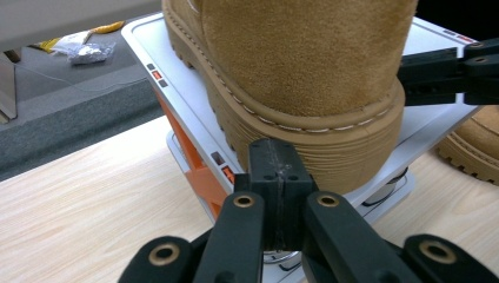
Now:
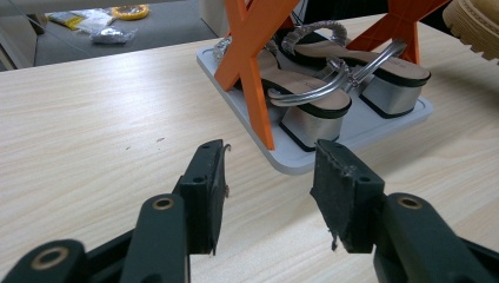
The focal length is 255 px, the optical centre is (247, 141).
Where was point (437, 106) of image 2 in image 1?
[420, 171]
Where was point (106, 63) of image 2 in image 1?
[74, 164]
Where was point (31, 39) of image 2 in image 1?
[9, 72]
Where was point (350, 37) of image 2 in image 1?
hidden
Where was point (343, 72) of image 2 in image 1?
hidden
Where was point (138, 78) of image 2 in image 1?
[108, 183]
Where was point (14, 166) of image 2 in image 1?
out of view
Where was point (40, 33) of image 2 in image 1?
[17, 61]
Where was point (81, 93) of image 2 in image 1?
[51, 215]
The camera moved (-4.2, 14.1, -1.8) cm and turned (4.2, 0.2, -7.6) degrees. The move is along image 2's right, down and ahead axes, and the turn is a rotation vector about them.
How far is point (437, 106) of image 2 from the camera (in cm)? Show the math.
Match in image 1: (420, 171)
Lens distortion: small
Without the rotation = (420, 171) rotated by (-4.2, -0.2, 7.6) degrees = (414, 213)
Shift in y = 213 - 106 = 107 px
Pixels from centre = 213 - 141 = 72 px
Depth = (focal length · move down - pixels from centre · move ahead) / shift = (255 · 14.1 - 72 · (-1.8)) / 107 = (3595.5 - (-129.6)) / 107 = 3725.1 / 107 = 34.8 cm
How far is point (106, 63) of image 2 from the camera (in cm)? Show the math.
Match in image 1: (74, 164)
Lens distortion: small
Without the rotation = (74, 164) rotated by (-4.2, -0.2, 7.6) degrees = (69, 160)
Shift in y = 160 - 63 = 97 px
Pixels from centre = 160 - 141 = 19 px
Depth = (focal length · move down - pixels from centre · move ahead) / shift = (255 · 14.1 - 19 · (-1.8)) / 97 = (3595.5 - (-34.2)) / 97 = 3629.7 / 97 = 37.4 cm
